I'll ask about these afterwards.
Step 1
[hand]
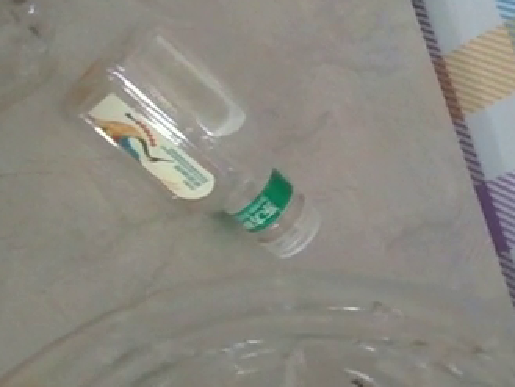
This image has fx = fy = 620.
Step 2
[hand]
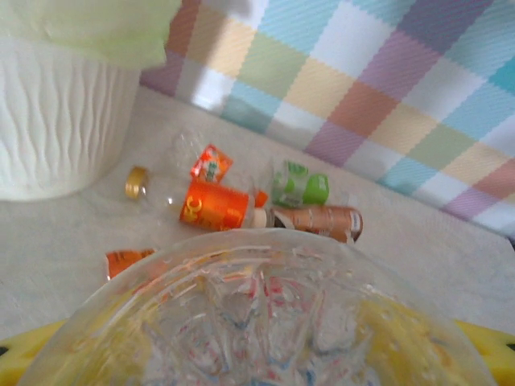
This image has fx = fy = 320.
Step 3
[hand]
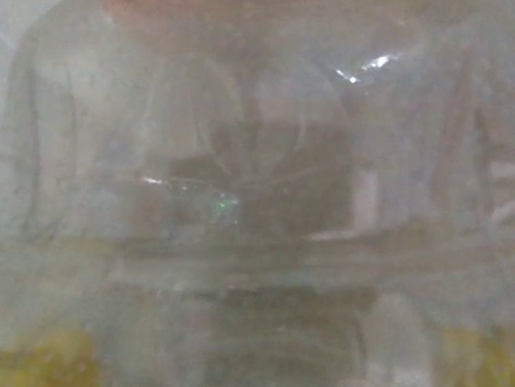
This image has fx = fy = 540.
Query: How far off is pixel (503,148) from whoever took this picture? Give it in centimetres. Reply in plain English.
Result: Measured from the camera, pixel (503,148) is 10 cm away.
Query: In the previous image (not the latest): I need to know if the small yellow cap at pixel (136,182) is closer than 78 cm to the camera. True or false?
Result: True.
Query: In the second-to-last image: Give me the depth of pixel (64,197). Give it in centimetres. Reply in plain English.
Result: The distance between the lens and pixel (64,197) is 37 cm.
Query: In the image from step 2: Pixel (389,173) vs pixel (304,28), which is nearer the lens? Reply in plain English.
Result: Measured from the camera, the closer of pixel (389,173) and pixel (304,28) is pixel (304,28).
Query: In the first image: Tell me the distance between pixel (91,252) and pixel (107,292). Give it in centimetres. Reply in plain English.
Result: Going straight from pixel (91,252) to pixel (107,292) covers 2 cm.
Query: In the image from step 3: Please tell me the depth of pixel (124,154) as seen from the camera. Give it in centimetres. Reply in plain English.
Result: The estimated depth of pixel (124,154) from the camera is 9 cm.
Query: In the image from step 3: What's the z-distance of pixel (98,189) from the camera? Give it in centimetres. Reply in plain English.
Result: The depth of pixel (98,189) is 9 cm.
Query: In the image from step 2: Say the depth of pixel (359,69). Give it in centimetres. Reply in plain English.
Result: The depth of pixel (359,69) is 49 cm.
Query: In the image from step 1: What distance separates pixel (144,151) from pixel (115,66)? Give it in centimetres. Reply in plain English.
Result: The Euclidean distance from pixel (144,151) to pixel (115,66) measures 5 cm.
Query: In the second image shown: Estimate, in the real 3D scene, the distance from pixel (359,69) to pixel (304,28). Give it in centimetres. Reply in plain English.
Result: The estimated distance from pixel (304,28) to pixel (359,69) is 11 cm.
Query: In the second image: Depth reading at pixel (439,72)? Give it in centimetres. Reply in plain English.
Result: Relative to the camera, pixel (439,72) sits at a depth of 48 cm.
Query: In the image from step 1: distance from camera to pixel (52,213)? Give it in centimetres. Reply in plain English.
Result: Pixel (52,213) lies at roughly 32 cm from the camera.
